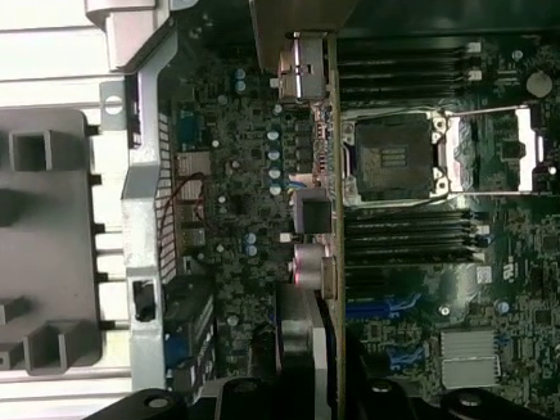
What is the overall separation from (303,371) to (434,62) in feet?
1.05

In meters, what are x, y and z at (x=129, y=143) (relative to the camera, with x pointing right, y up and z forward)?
(-0.076, 0.034, 0.254)

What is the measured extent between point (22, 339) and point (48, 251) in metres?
0.07

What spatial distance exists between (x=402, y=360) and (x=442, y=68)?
222mm

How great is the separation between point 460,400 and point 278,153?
0.29 m

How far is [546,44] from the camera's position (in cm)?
38.2

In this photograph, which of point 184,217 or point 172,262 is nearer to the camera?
point 172,262

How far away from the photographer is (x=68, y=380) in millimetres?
418

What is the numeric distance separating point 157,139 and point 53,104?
0.658 feet

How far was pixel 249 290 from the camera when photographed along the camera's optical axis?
39.4cm

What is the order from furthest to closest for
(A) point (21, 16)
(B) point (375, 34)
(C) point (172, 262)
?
(A) point (21, 16)
(B) point (375, 34)
(C) point (172, 262)

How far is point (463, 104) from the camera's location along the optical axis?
0.38 metres

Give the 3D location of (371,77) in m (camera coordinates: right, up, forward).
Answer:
(0.070, 0.101, 0.381)

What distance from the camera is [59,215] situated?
1.329 ft

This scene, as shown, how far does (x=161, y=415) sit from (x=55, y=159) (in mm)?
316

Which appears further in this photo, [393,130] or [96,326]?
[96,326]

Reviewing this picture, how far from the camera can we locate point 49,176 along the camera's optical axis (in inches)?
15.86

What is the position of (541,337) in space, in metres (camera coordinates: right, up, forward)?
(0.206, -0.100, 0.396)

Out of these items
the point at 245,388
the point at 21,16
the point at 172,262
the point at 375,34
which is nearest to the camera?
the point at 245,388

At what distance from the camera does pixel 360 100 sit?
383 mm

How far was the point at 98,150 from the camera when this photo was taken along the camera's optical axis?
407 mm

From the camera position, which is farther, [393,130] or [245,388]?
[393,130]

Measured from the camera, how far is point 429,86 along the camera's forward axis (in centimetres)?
38.0
